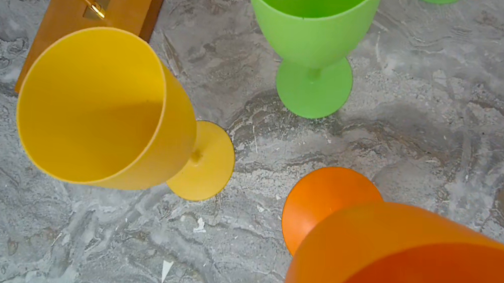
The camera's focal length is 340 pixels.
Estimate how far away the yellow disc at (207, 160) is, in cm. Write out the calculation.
Actual size ≈ 7.2 cm
Edges: (188, 199), (223, 130)
Size in the image = √((223 − 188)² + (199 − 130)²) = 77 px
Distance = focal length × actual size / size in the image = 340 × 7.2 / 77 = 31.8 cm
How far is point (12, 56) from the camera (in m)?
0.398
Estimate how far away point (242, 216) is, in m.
0.322
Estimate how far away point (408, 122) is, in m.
0.317
